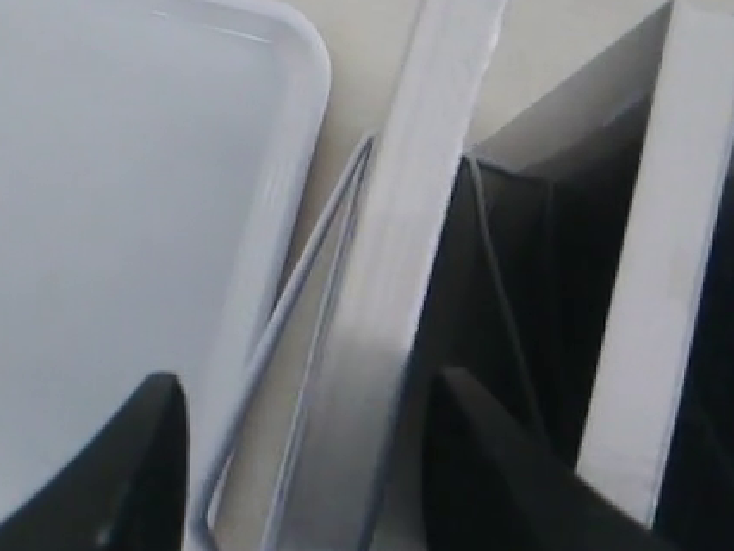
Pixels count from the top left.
What's the range from the camera to the surface at (59, 212)?
Looks like 33.6 centimeters.
Camera distance of the surface at (292, 259)?
33.3 centimeters or so.
In this picture, how far from the camera is the surface at (721, 496)?
Looks like 16.2 centimeters.
Check which of the surface at (121, 331) and the surface at (435, 453) is farther from the camera.
Farther: the surface at (121, 331)
how far apart the surface at (721, 496) and the surface at (435, 453)
About 7.7 centimeters, straight-line.
Measure how much further back the surface at (662, 398) is relative to the surface at (147, 500).
About 2.7 centimeters.
